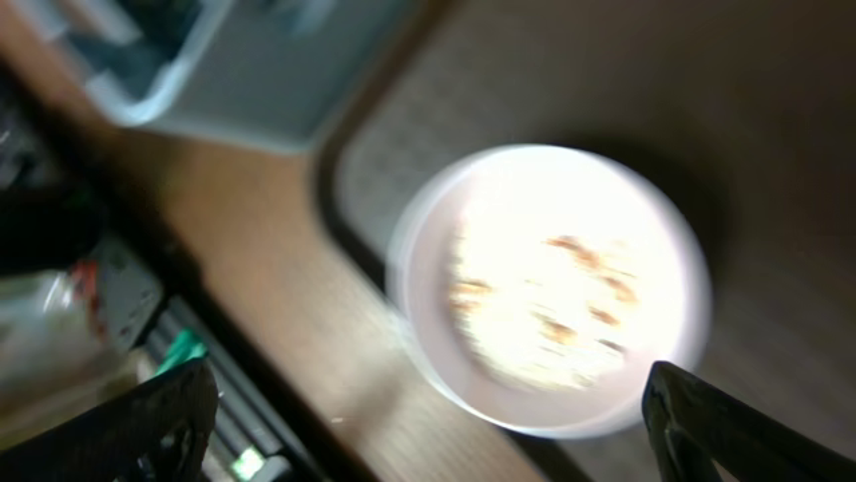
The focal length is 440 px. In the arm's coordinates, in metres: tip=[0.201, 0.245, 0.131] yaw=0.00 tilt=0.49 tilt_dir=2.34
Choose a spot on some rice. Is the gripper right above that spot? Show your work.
Rice: pixel (537, 301)
Spot straight below the gripper: (513, 290)
Error right in the image ≈ 0.011 m
Error up in the image ≈ -0.004 m
Image right, in the arm's axes = (cos(yaw), sin(yaw)) = (cos(0.00), sin(0.00)) = (1.000, 0.000)
Image up, in the arm's axes = (-sin(yaw), cos(yaw)) = (0.000, 1.000)
Move = error right * image right + error up * image up = 0.011 * (1.000, 0.000) + (-0.004) * (0.000, 1.000) = (0.011, -0.004) m
New position = tip + move = (0.201, 0.245) + (0.011, -0.004) = (0.212, 0.241) m
Distance to move = sqrt(0.011^2 + (-0.004)^2) = 0.012 m
Lined up (within 0.02 m)? 0.012 < 0.02, so yes
